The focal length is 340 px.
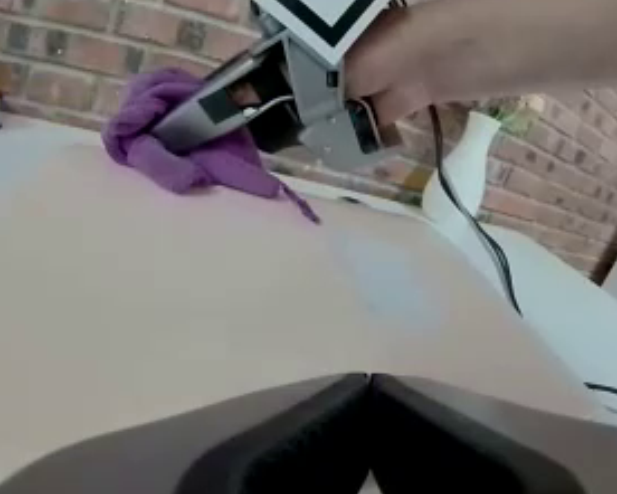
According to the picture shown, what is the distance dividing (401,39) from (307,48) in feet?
0.190

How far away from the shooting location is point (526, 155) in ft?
2.203

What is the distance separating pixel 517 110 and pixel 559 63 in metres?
0.413

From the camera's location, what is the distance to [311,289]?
0.575 feet

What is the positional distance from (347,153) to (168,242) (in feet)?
0.445

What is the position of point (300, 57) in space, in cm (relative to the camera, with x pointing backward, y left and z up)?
(-17.6, 0.7, 10.8)

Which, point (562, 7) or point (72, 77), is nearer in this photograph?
point (562, 7)

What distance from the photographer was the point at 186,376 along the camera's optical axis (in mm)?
131

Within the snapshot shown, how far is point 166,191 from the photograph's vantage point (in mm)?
232

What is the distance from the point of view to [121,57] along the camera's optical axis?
0.438 meters

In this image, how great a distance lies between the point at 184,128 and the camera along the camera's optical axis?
0.717 feet

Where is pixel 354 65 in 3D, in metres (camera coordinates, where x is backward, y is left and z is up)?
(-0.192, -0.026, 0.113)

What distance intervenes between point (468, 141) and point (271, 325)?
20.84 inches

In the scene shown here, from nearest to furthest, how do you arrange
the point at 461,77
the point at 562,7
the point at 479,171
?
1. the point at 562,7
2. the point at 461,77
3. the point at 479,171

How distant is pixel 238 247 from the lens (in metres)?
0.195

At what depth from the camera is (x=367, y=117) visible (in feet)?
0.741

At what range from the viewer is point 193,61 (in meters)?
0.461

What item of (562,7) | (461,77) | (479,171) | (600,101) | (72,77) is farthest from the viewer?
(600,101)

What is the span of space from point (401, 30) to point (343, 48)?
40 mm

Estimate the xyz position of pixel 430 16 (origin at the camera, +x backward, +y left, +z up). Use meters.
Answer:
(-0.165, -0.069, 0.138)

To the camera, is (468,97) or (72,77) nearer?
(468,97)

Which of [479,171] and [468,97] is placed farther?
[479,171]

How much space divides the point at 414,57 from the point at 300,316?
16.3 cm
